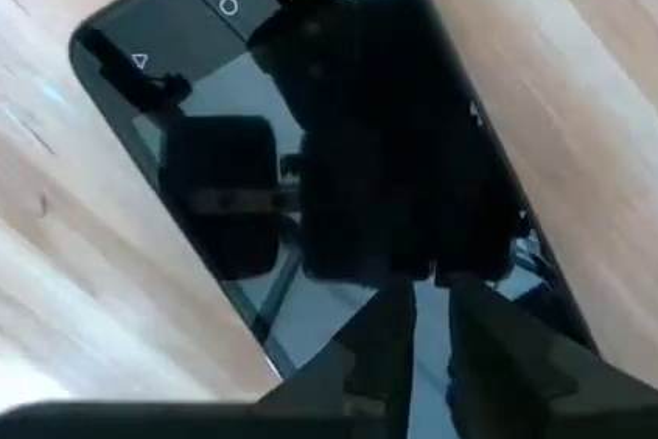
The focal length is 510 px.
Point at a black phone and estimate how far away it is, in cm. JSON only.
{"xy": [265, 67], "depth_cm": 10.8}
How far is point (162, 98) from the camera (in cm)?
11.0
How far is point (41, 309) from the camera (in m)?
0.132
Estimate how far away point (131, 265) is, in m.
0.128
